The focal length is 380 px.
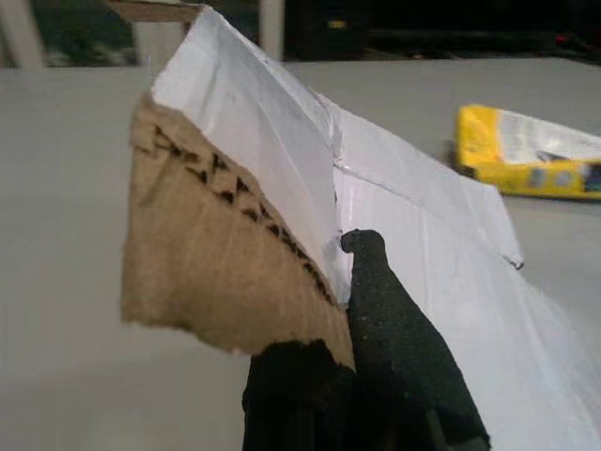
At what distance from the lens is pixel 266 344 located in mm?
62

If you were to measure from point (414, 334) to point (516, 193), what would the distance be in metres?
0.288

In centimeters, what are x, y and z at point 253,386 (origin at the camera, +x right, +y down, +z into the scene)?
(-0.9, 2.8, 6.6)

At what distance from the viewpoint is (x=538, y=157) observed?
1.042 ft

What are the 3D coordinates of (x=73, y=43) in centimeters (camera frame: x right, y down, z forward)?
(-56.2, -44.1, 92.9)

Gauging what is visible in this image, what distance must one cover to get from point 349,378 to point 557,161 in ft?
1.057

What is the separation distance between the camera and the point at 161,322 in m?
0.053

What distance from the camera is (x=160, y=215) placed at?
55 mm

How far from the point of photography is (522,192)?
0.305 meters

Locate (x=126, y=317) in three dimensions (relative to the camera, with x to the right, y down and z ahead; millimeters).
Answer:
(-24, 13, 52)

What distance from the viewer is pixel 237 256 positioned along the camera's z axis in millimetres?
62

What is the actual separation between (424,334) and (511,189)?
281 mm

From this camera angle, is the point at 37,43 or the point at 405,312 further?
the point at 37,43

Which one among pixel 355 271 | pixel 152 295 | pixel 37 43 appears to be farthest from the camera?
pixel 37 43

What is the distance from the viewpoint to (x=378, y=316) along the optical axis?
0.065 meters

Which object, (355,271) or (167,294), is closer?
(167,294)

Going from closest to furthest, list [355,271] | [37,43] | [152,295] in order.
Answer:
[152,295], [355,271], [37,43]

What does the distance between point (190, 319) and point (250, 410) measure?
0.89 inches

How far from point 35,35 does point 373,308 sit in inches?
45.56

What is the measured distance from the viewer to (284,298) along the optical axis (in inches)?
2.55

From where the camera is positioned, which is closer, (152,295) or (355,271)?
(152,295)

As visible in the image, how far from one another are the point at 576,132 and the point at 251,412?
1.260 ft

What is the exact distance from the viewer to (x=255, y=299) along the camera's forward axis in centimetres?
6.2
